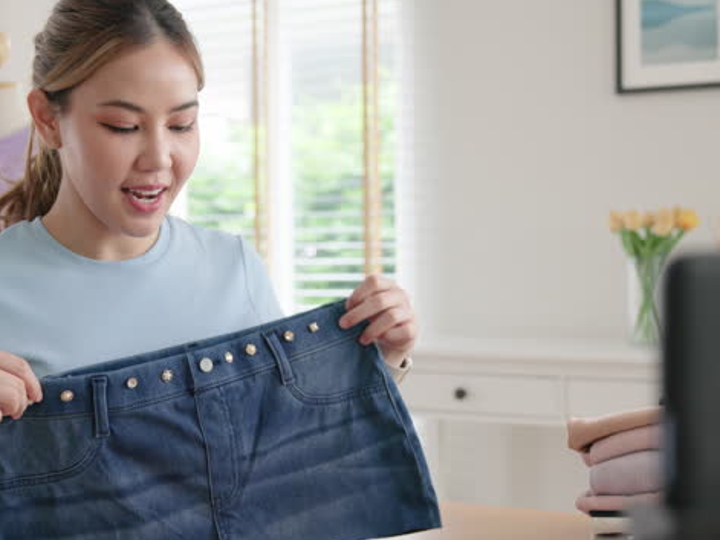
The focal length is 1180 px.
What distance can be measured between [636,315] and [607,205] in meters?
0.44

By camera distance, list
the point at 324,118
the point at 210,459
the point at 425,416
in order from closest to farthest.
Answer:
the point at 210,459, the point at 425,416, the point at 324,118

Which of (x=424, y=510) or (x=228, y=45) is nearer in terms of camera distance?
(x=424, y=510)

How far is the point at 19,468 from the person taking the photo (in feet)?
4.37

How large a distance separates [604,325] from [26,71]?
2.55m

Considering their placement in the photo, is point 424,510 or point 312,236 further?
point 312,236

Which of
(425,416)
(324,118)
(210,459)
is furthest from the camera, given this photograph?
(324,118)

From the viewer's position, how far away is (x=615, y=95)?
3562mm

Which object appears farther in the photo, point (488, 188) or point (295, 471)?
point (488, 188)

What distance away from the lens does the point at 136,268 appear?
1643 mm

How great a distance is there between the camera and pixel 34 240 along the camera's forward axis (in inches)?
63.4

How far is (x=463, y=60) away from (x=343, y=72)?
1.50 feet

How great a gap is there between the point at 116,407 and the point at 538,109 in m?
2.55

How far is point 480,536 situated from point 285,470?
0.90 feet

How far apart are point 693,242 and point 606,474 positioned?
204 centimetres

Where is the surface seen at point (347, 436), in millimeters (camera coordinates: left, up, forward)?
(16, -218, 1543)

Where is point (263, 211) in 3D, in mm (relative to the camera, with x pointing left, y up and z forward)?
(339, 204, 4151)

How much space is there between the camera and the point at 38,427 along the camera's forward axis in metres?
1.34

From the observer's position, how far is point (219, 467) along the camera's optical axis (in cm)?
142

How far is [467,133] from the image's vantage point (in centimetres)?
381

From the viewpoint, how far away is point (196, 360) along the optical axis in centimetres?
143

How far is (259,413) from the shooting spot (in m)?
1.47

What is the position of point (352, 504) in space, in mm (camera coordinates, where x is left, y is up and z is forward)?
(10, -301, 1519)
